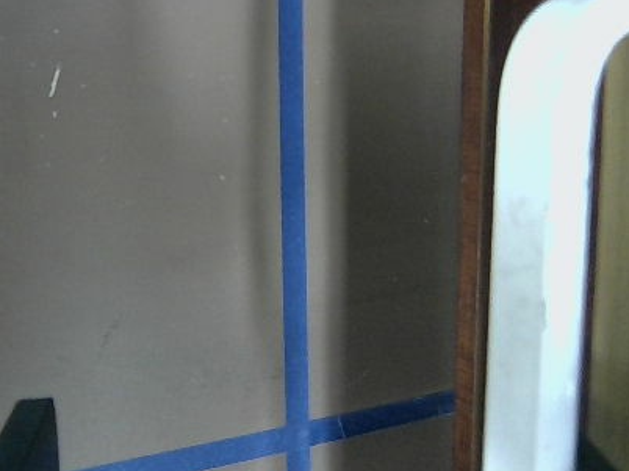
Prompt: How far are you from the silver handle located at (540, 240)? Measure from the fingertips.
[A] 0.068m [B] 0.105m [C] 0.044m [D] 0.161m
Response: [A]

